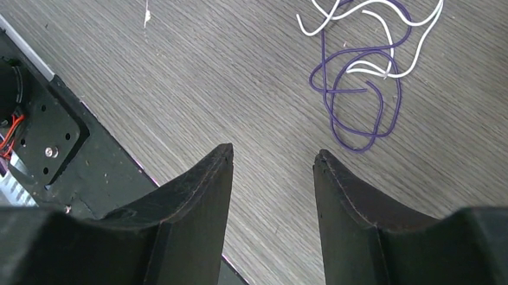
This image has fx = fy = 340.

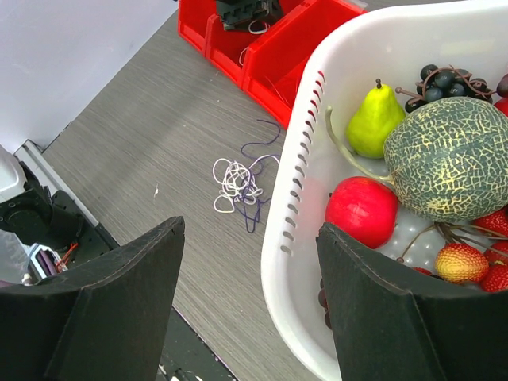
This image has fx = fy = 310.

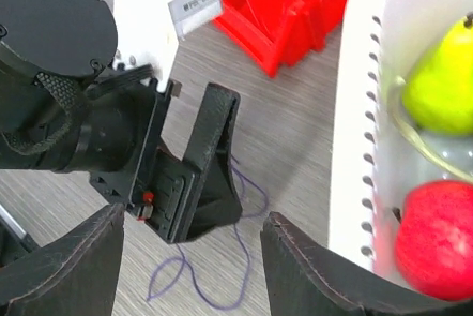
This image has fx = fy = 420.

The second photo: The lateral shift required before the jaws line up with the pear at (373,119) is 13.3 cm right.
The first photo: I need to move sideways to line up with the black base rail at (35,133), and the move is 22.1 cm left.
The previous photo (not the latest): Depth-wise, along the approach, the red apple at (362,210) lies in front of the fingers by 9.7 cm.
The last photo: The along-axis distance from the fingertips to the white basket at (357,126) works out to 7.1 cm.
